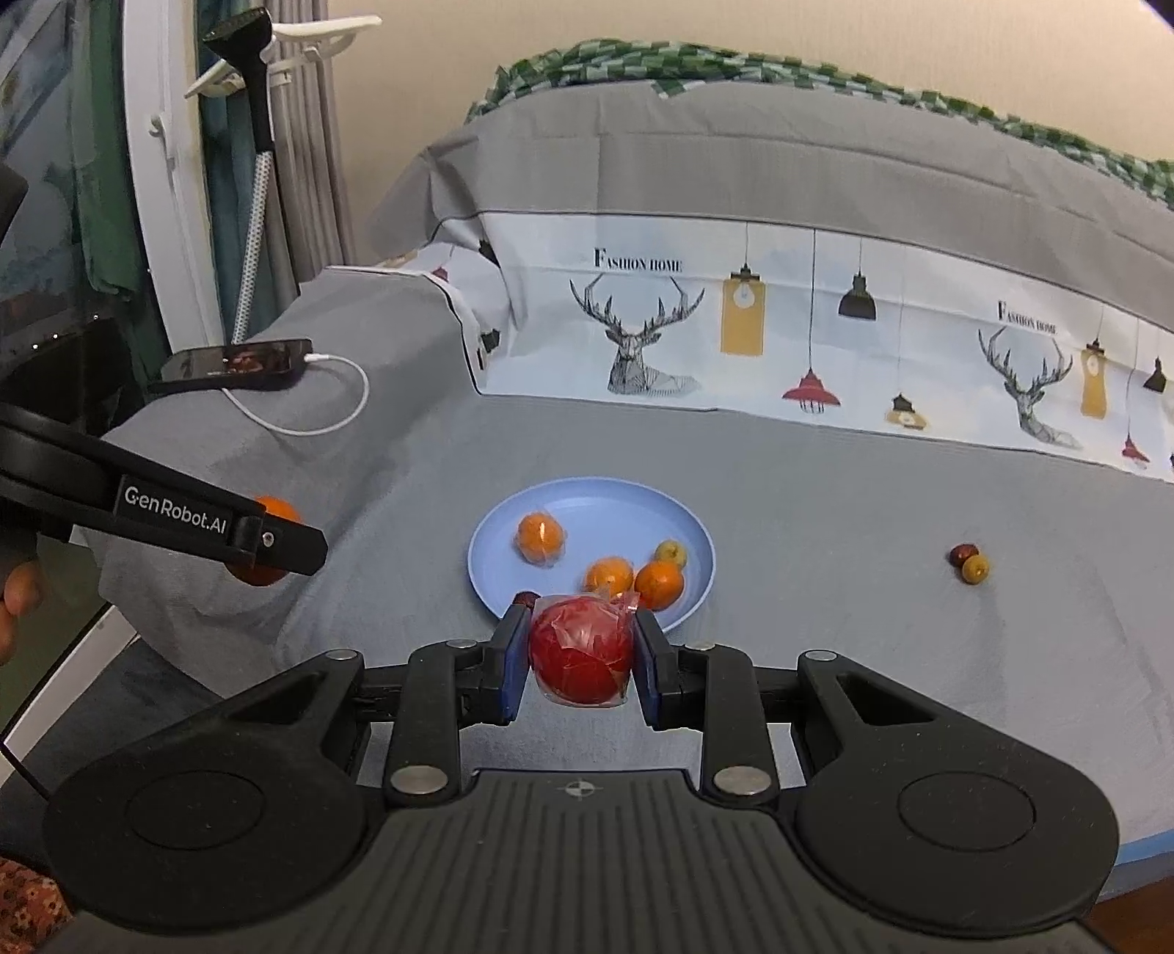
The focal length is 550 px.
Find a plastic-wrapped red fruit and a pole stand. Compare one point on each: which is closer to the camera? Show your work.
Plastic-wrapped red fruit: pixel (582, 650), depth ≈ 12.0 cm
Pole stand: pixel (257, 184), depth ≈ 66.3 cm
Compare the depths: 12.0 < 66.3
Closer to the camera: plastic-wrapped red fruit
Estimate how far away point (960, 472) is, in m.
0.54
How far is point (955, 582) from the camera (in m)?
0.41
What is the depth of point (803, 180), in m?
0.63
